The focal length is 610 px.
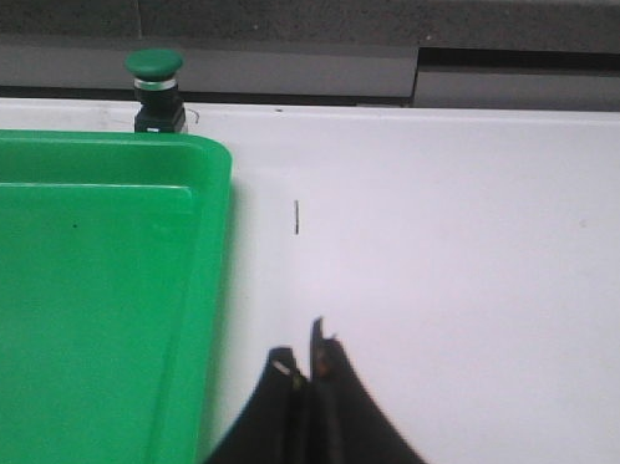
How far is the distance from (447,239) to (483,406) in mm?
125

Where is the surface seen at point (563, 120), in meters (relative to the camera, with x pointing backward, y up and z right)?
(-0.524, 0.094, 0.213)

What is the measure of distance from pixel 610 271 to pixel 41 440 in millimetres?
314

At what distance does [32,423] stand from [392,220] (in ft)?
0.774

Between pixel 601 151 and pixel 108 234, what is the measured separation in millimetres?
371

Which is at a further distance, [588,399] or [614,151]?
[614,151]

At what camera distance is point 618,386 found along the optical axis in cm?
29.7

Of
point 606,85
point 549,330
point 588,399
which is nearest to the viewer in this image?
point 588,399

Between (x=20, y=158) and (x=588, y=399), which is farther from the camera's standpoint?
(x=20, y=158)

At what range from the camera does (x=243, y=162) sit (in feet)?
1.462

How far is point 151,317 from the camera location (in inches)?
12.38

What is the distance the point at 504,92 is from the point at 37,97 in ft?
1.311

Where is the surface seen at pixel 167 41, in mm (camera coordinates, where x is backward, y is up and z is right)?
(-488, 152, -114)

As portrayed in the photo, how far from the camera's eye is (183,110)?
0.433 m

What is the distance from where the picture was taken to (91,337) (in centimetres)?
30.1

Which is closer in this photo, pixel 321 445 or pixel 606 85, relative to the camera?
pixel 321 445

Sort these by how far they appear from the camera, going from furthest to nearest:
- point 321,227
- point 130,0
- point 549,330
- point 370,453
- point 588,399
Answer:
point 130,0
point 321,227
point 549,330
point 588,399
point 370,453

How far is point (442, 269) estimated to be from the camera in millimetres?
360

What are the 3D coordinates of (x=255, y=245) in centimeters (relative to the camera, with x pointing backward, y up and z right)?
(-37.0, -0.8, -3.3)

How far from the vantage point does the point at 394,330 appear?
31.9 centimetres

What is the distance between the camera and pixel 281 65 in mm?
512

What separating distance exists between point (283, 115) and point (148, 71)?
146 mm

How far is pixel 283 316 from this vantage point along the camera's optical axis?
32.3cm
